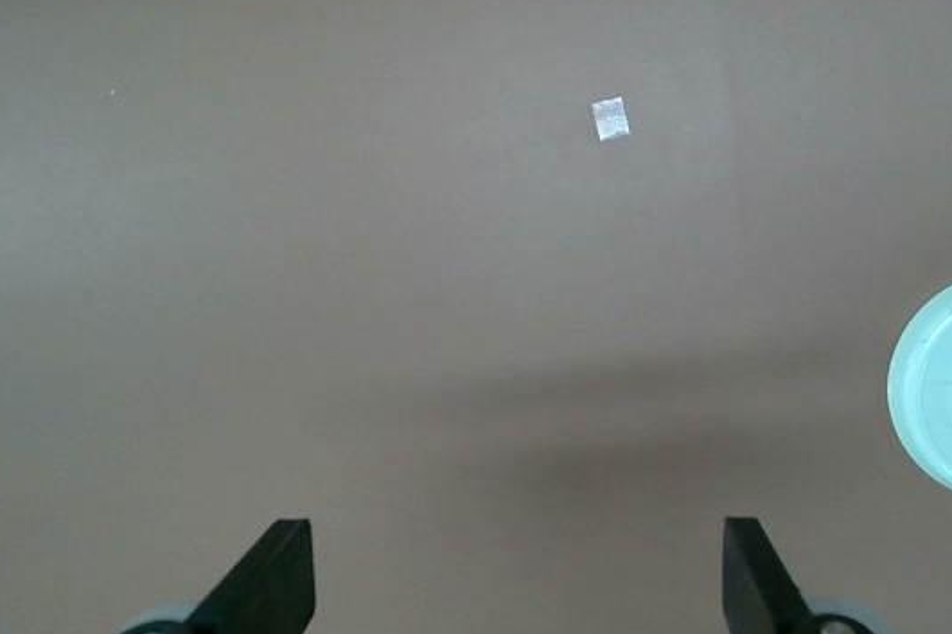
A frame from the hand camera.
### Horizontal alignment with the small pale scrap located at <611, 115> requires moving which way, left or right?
right

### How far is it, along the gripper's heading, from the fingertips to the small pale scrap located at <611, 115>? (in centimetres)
39.0

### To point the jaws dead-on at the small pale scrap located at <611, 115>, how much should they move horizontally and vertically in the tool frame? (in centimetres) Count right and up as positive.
4.8, 14.9

